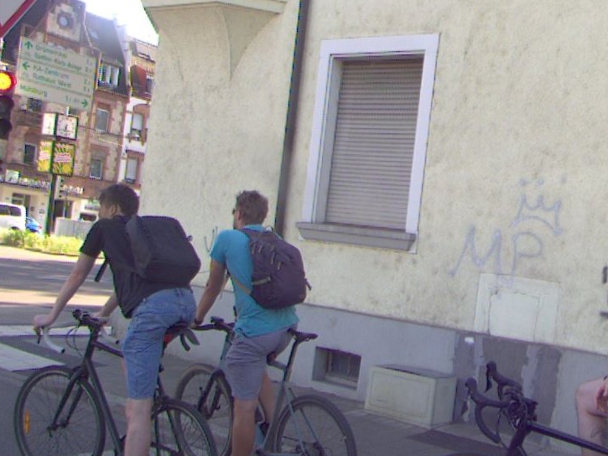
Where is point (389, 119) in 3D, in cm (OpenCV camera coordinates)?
(91, -109, 867)

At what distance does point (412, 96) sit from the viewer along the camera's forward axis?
8470 millimetres

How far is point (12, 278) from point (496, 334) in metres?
16.2

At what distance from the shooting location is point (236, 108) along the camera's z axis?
998 cm

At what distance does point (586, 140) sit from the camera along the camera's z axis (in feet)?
22.9

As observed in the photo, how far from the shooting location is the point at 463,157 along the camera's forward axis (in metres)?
7.83

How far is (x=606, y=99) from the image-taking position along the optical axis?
6.87 m

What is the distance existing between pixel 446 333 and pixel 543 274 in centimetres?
112

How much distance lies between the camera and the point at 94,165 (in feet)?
230

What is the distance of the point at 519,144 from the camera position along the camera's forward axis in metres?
7.41

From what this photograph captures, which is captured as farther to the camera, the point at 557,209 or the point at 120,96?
the point at 120,96

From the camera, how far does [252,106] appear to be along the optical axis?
9779 mm

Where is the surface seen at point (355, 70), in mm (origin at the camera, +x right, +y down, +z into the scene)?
(585, -1628, 9068)

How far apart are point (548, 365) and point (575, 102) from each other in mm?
2240

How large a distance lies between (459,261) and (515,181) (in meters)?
0.91

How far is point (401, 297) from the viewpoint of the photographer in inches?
321

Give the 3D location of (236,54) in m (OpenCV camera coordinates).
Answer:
(-0.71, -1.92, 9.97)

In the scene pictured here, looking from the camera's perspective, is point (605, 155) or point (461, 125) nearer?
point (605, 155)

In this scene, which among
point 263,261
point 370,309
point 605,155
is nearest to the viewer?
point 263,261

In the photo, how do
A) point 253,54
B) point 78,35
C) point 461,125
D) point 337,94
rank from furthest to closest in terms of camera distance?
point 78,35 > point 253,54 > point 337,94 > point 461,125

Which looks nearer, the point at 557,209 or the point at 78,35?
the point at 557,209

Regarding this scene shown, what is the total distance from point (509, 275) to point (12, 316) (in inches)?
332

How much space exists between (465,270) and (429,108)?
158cm
